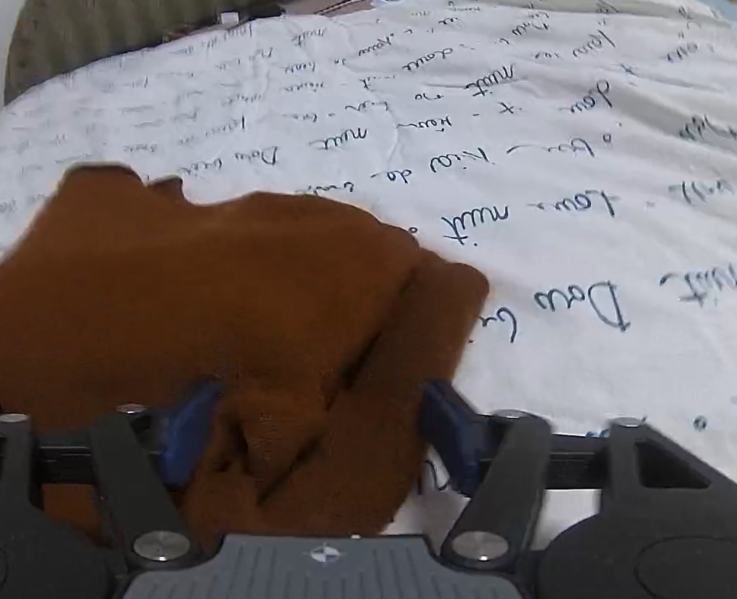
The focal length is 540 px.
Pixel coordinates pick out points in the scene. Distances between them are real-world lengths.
Operator: distance from point x=257, y=75 to point x=557, y=79?
Robot: 32 cm.
Operator: Camera-to-point x=557, y=79 range?
Robot: 37 cm.
Operator: Which is further off, point x=452, y=334 or point x=160, y=125?
Robot: Point x=160, y=125.
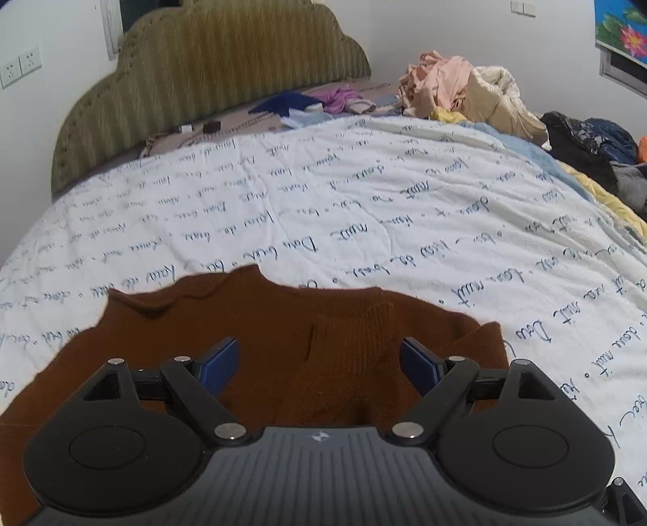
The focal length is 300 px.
Operator: distance from point x=314, y=367 to point x=326, y=16?
Robot: 203 cm.
Operator: Camera-to-point x=358, y=158 range?
Robot: 49 cm.
Operator: Which is further off, point x=326, y=16 or point x=427, y=408?
Robot: Point x=326, y=16.
